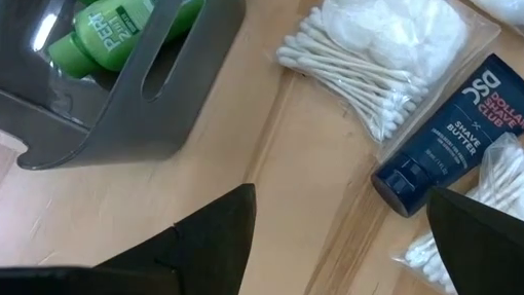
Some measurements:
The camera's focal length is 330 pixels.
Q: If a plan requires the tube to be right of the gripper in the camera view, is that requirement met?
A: Yes.
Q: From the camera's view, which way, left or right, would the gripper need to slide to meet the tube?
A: Right.
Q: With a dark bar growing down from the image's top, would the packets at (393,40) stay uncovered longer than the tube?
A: No.
